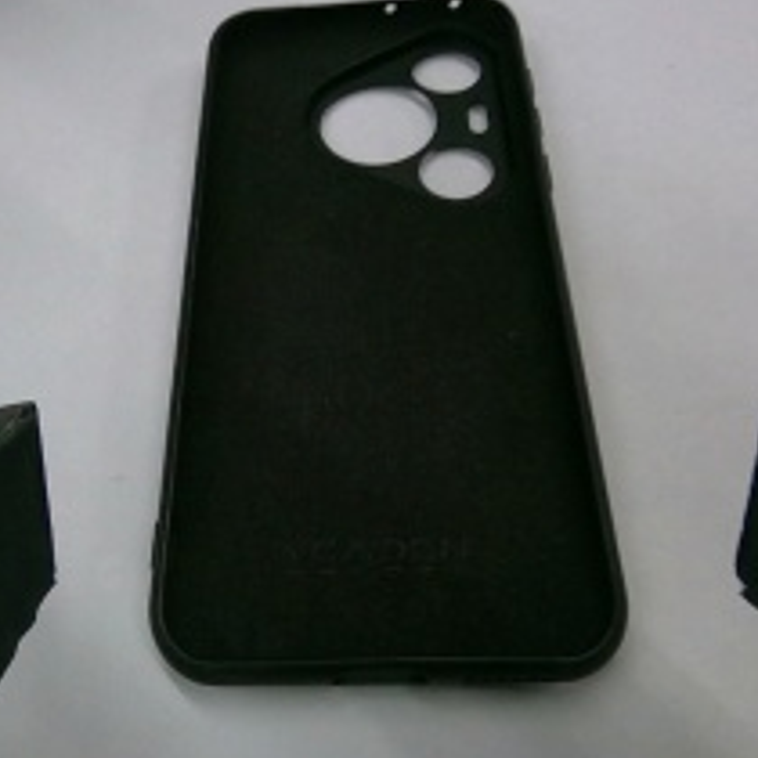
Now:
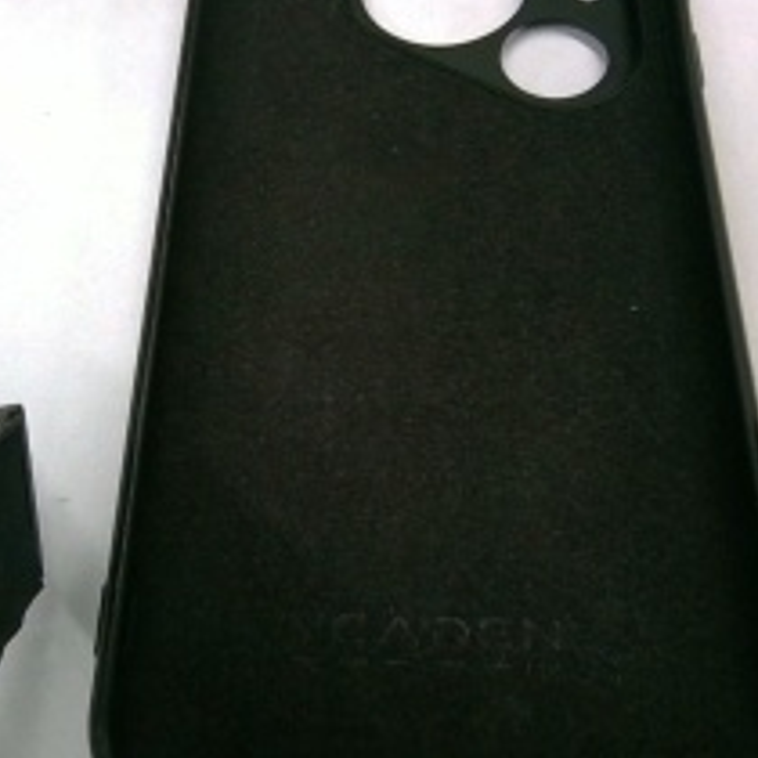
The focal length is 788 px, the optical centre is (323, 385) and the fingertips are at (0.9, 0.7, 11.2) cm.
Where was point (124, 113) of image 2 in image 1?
[153, 214]
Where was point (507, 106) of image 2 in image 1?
[423, 204]
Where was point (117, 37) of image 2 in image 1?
[145, 160]
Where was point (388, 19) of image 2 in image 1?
[339, 147]
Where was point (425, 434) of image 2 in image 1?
[372, 422]
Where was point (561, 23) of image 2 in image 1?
[461, 147]
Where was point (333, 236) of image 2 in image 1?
[305, 294]
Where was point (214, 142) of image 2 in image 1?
[221, 233]
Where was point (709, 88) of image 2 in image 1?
[558, 190]
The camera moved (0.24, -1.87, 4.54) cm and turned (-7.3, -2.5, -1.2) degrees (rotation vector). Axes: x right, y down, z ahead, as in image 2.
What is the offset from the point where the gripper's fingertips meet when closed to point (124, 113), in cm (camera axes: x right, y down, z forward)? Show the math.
Match in image 1: (153, 214)
Lens distortion: small
Corrected for the turn = (153, 214) rotated by (7.3, 2.5, 1.2) degrees = (188, 104)
Shift in x = 188 − 124 = 64 px
Pixels from centre = 188 − 323 = -135 px
Depth = (focal length × move right − pixels from centre × move ahead) ÷ shift = (788 × 0.24 − (-135) × 4.54) ÷ 64 = (189.12 − (-612.9)) ÷ 64 = 802.02 ÷ 64 = 12.5 cm
Right of the camera = (x − centre x) × depth ÷ focal length = (124 − 323) × 12.5 ÷ 788 = -3.2 cm
Down from the camera = (y − centre y) × depth ÷ focal length = (113 − 385) × 12.5 ÷ 788 = -4.3 cm
Offset = (right, down, depth) − fingertips = (-3.2, -4.3, 12.5) − (0.9, 0.7, 11.2) = (-4.1, -5.0, 1.3) cm
Between the fingers? no
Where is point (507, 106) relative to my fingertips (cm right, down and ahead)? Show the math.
Match in image 1: (423, 204)
Lens distortion: small
Corrected for the turn = (423, 204) rotated by (7.3, 2.5, 1.2) degrees = (468, 95)
Shift in x = 468 − 507 = -39 px
Pixels from centre = 468 − 323 = 145 px
Depth = (focal length × move right − pixels from centre × move ahead) ÷ shift = (788 × 0.24 − 145 × 4.54) ÷ (-39) = (189.12 − 658.3) ÷ (-39) = -469.18 ÷ (-39) = 12.0 cm
Right of the camera = (x − centre x) × depth ÷ focal length = (507 − 323) × 12.0 ÷ 788 = 2.8 cm
Down from the camera = (y − centre y) × depth ÷ focal length = (106 − 385) × 12.0 ÷ 788 = -4.2 cm
Offset = (right, down, depth) − fingertips = (2.8, -4.2, 12.0) − (0.9, 0.7, 11.2) = (1.9, -4.9, 0.8) cm
Between the fingers? no
